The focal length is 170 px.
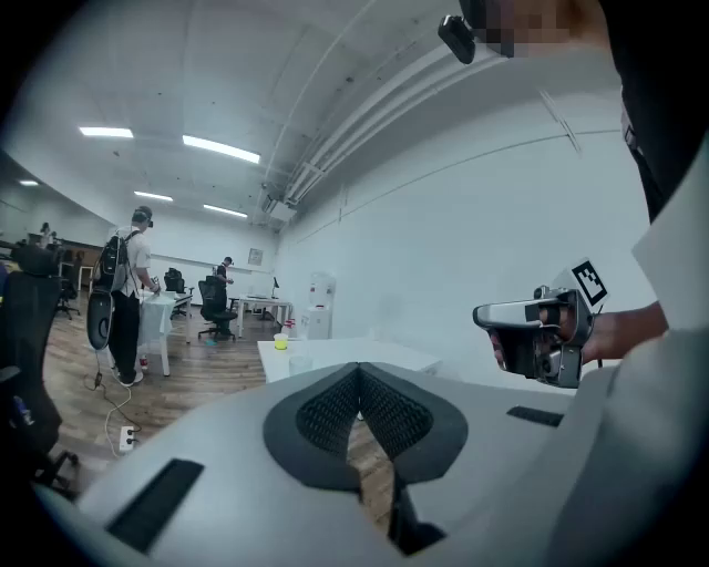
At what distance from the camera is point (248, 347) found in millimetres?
2356

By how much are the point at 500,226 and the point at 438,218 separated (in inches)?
17.55

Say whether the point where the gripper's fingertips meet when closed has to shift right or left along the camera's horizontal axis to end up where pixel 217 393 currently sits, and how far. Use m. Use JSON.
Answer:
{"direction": "left", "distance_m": 1.281}

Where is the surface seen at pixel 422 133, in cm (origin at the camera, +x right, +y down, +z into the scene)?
(69.7, -154.3, 131.2)

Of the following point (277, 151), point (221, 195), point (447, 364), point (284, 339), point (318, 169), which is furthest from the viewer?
point (221, 195)

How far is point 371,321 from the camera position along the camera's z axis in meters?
1.507

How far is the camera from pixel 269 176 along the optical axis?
9.738ft

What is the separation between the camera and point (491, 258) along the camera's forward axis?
817 mm

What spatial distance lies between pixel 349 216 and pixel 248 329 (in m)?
3.203

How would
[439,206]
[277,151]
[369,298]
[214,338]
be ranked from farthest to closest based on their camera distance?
[277,151] > [214,338] > [369,298] > [439,206]

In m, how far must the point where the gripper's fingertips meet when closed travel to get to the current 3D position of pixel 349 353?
0.822

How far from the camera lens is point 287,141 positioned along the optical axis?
2.281m

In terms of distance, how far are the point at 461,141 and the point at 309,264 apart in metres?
2.666

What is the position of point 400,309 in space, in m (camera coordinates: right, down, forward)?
(0.358, 0.213, 1.281)

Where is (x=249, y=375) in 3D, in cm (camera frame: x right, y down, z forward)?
(-119.8, 106.7, 157.5)

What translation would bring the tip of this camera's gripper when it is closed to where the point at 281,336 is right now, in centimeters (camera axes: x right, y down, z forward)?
(-39.0, 22.8, 70.3)

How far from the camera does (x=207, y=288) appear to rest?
7.848 ft

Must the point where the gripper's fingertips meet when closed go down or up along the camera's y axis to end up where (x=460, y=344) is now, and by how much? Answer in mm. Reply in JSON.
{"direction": "down", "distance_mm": 326}

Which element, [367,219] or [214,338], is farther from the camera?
[214,338]

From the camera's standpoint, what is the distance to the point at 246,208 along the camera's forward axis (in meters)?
4.226

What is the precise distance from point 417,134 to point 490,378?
2206 millimetres

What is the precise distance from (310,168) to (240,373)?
8.969ft

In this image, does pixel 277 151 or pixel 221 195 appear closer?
pixel 277 151

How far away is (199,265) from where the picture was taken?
13.061 ft

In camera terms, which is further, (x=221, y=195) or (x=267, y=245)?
(x=267, y=245)

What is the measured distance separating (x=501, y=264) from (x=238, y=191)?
16.951ft

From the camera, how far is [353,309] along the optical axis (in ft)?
5.680
